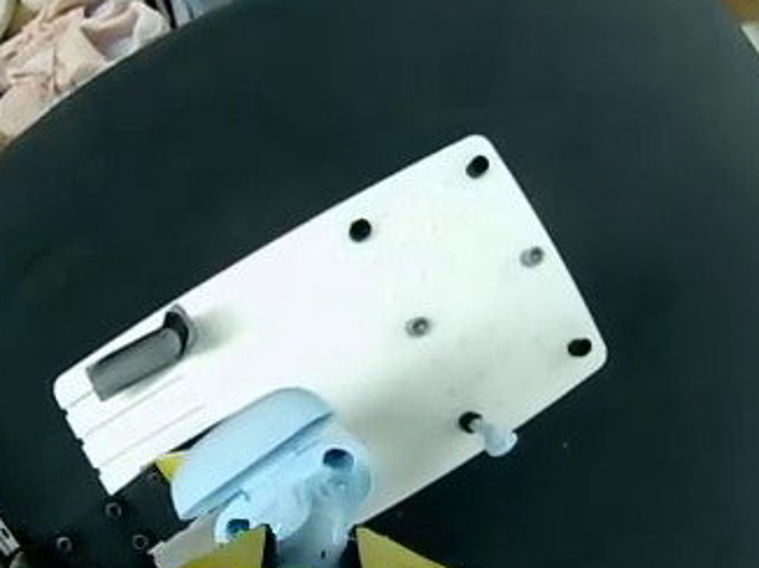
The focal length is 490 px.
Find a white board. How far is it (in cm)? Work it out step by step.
Pixel: (315, 313)
Opposite edges: (260, 249), (407, 498)
Size in the image = √((407 − 260)² + (498 − 249)²) = 289 px
Real size ≈ 16.0 cm
Depth = focal length × real size ÷ size in the image = 490 × 16.0 ÷ 289 = 27.1 cm
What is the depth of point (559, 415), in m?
0.270
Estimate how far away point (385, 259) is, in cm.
26.3
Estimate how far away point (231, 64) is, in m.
0.275
